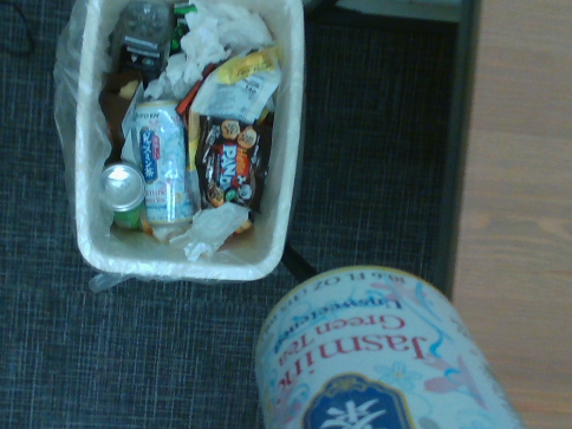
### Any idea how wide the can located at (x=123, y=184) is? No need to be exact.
4 centimeters.

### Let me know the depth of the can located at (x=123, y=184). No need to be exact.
69 centimeters.

